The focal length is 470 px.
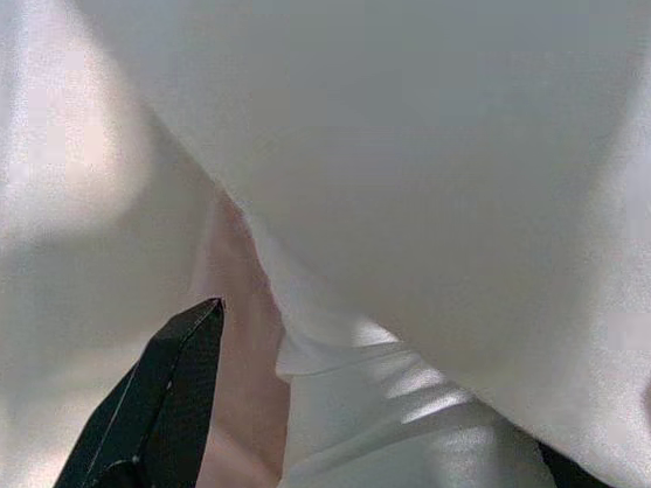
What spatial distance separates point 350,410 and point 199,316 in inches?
1.50

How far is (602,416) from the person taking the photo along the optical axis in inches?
2.72

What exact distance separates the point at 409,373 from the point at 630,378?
1.66 inches

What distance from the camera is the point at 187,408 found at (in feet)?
0.282

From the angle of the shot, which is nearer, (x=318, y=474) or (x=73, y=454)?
(x=73, y=454)

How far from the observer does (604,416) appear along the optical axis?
2.71 inches

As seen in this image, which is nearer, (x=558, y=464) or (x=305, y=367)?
(x=558, y=464)

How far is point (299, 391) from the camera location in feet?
0.375

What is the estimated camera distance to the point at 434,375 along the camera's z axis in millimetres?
96

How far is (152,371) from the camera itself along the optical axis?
0.081m

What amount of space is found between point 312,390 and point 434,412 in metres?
0.030

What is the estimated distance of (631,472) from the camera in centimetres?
6.7

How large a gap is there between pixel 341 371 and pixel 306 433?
18 millimetres

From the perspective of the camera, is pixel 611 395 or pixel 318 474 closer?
pixel 611 395

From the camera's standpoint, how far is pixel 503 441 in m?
0.084

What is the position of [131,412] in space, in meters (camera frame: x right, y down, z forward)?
(-0.031, 0.027, 0.074)

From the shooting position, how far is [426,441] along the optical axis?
0.090 meters

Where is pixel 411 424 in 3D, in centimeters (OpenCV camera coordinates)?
(1.7, 3.6, 9.4)

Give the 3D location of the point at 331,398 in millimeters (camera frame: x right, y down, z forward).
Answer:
(1, 35, 106)

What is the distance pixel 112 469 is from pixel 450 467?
0.057m
